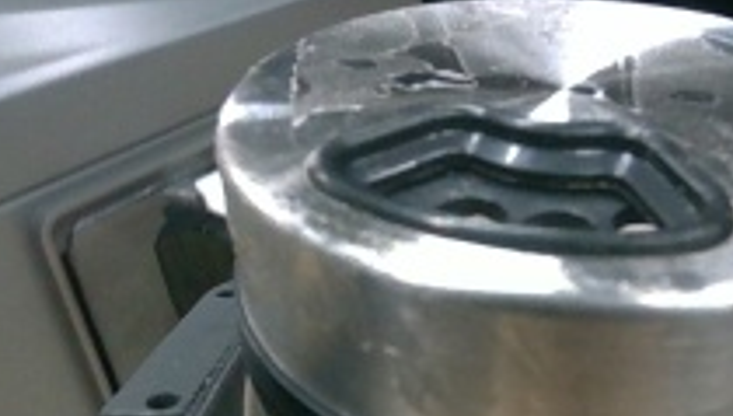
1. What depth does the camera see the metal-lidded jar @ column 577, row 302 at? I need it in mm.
The metal-lidded jar @ column 577, row 302 sits about 50 millimetres away.
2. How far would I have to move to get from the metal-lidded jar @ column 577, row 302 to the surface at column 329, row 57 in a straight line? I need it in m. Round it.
Around 0.04 metres, point to point.
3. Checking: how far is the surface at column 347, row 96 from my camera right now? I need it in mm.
75 millimetres.
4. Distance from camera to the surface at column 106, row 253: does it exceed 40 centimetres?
No.
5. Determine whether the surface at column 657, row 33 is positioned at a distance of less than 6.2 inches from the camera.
Yes.
